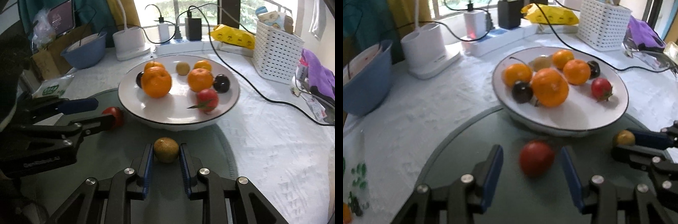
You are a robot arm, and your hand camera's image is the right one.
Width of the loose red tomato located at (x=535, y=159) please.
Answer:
0.032m
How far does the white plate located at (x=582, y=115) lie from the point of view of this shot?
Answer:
0.180m
